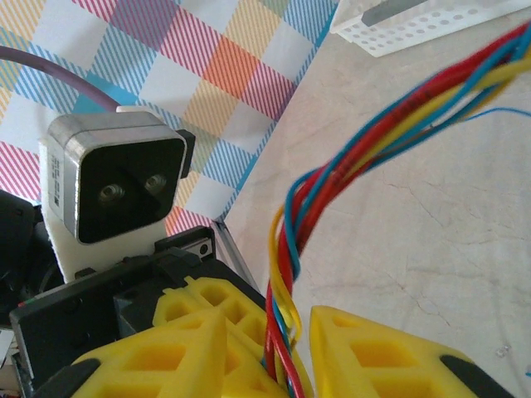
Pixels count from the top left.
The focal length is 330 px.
Input: For alignment with the white basket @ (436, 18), how should the TCP move sideways and vertically in the tool frame? (in millimetres) Use signs: + is right and up.
Output: +181, +94
Input: I need the approach-axis distance from the fingertips to the white basket. (in millimetres)
Output: 323
